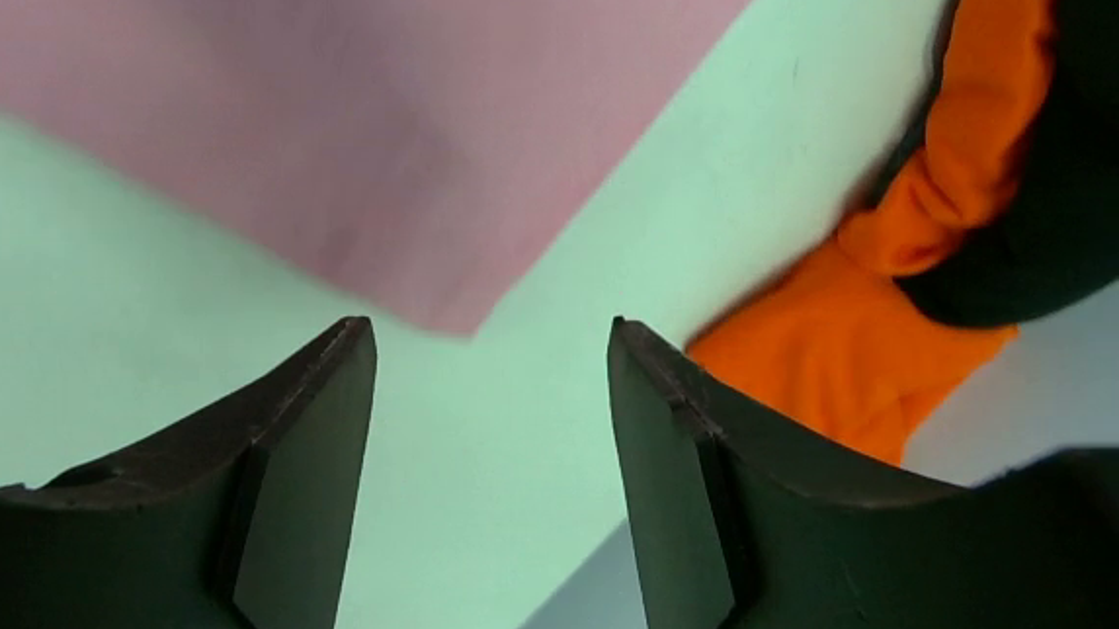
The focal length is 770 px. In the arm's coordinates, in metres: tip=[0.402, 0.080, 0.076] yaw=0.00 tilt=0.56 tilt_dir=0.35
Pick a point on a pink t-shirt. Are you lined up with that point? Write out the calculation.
Pink t-shirt: at (370, 4)
Going straight down, the gripper lands at: (341, 150)
Gap right in the image ≈ 0.012 m
Gap up in the image ≈ 0.036 m
Image right, in the arm's axes = (cos(yaw), sin(yaw)) = (cos(0.00), sin(0.00)) = (1.000, 0.000)
Image up, in the arm's axes = (-sin(yaw), cos(yaw)) = (0.000, 1.000)
Move = gap right * image right + gap up * image up = 0.012 * (1.000, 0.000) + 0.036 * (0.000, 1.000) = (0.012, 0.036) m
Target = tip + move = (0.402, 0.080) + (0.012, 0.036) = (0.414, 0.116) m
Distance to move = sqrt(0.012^2 + 0.036^2) = 0.038 m
Lined up (within 0.02 m)? 0.038 >= 0.02, so no
